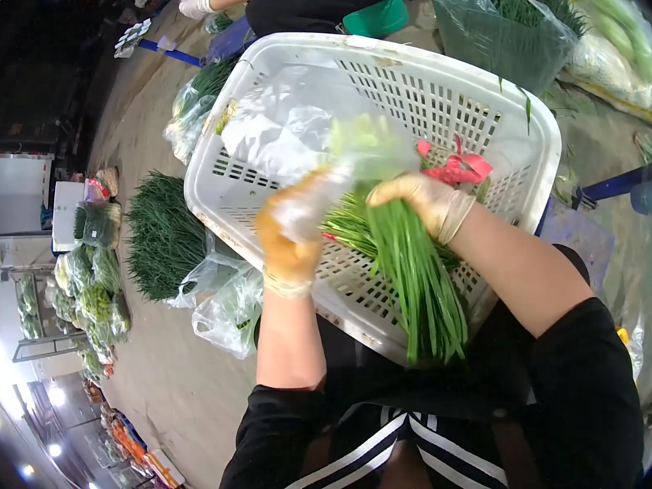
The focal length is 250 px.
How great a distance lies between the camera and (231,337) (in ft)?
2.36

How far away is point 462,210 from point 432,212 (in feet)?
0.11

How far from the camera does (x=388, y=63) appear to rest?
36.9 cm

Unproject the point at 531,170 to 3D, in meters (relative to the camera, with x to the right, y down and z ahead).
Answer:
(0.329, -0.120, 0.290)

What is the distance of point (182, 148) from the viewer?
992 millimetres

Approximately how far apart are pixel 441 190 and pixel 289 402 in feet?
1.00

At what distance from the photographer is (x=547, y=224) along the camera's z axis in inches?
16.84

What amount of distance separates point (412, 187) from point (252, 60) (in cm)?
54.1

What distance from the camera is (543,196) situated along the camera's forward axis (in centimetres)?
24.5

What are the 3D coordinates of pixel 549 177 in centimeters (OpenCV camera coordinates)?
(31.2, -9.4, 23.7)

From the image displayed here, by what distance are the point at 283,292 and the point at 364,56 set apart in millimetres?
449

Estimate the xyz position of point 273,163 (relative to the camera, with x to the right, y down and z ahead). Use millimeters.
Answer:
(-66, -101, 298)

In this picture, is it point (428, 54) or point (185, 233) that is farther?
point (185, 233)

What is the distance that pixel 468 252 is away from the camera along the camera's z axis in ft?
0.81

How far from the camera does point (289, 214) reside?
18.8cm

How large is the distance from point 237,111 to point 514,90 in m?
0.41

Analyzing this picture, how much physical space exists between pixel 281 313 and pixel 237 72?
577 millimetres

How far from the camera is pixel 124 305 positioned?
4.475ft

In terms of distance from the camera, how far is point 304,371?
0.934ft
